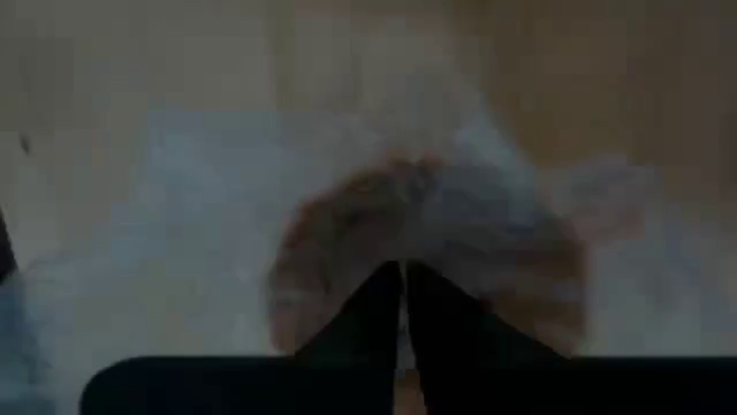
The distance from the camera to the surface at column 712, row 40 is 172 mm.
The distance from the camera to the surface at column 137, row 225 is 213 mm.
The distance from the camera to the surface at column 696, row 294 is 195 mm.
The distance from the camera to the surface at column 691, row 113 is 179 mm.
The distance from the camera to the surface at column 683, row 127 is 180 mm.
